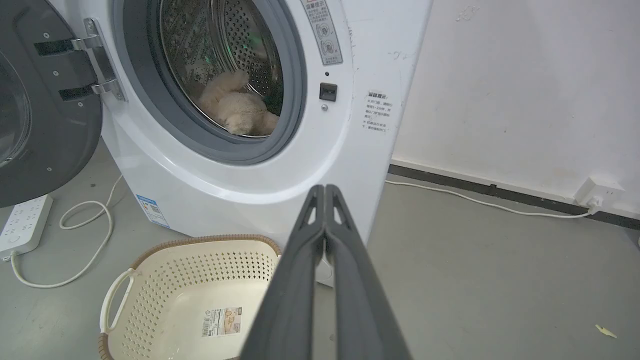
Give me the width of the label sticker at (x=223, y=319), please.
Looks like 6.1cm.
